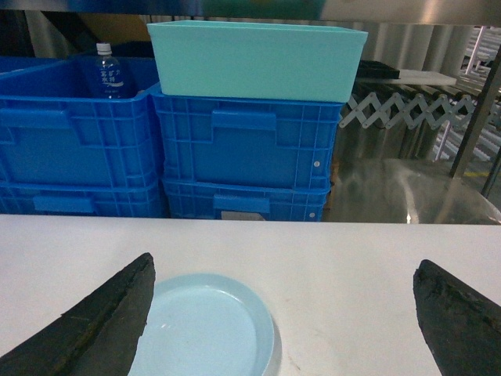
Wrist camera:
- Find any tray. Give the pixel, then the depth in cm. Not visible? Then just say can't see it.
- (207, 328), 36.9 cm
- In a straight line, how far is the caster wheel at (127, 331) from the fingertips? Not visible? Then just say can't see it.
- can't see it
